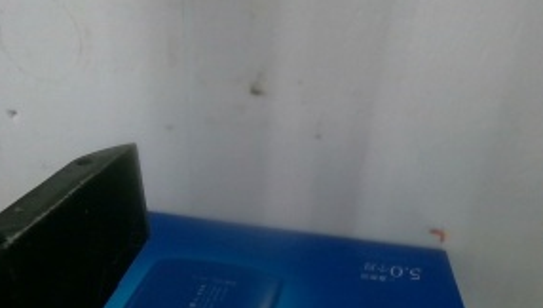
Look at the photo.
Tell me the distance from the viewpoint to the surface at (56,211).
Estimated at 7 centimetres.

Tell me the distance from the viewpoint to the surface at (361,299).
Estimated at 20 centimetres.

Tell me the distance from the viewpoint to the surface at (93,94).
Estimated at 25 centimetres.

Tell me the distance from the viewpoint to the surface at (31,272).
Estimated at 7 centimetres.

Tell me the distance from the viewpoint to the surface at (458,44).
Estimated at 20 centimetres.

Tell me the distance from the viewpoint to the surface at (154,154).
Estimated at 26 centimetres.

